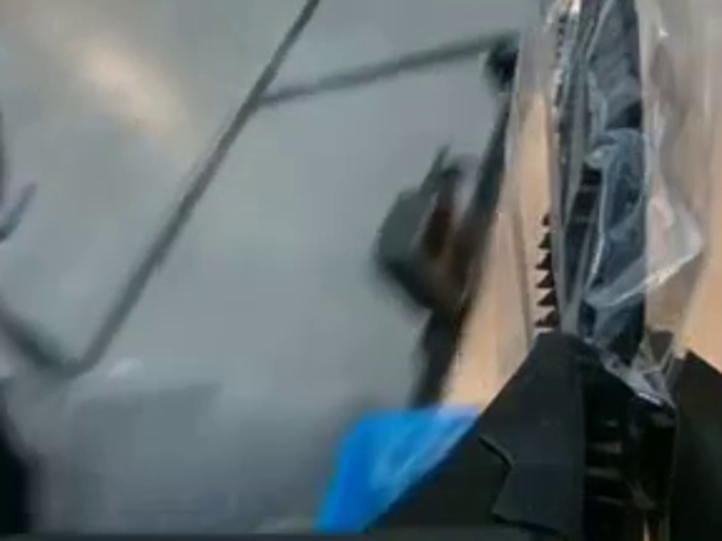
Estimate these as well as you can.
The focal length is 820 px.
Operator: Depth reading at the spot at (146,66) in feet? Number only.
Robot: 11.0
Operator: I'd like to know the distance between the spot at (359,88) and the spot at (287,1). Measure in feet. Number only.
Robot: 2.9
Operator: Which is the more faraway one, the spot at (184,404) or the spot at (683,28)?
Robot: spot at (184,404)
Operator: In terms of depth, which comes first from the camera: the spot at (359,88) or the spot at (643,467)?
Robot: spot at (643,467)
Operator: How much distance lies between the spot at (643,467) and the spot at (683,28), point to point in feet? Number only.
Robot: 0.2
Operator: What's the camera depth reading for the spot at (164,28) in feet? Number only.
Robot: 11.6
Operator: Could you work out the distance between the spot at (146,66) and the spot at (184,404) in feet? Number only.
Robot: 8.8
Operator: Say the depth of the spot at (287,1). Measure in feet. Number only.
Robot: 10.1
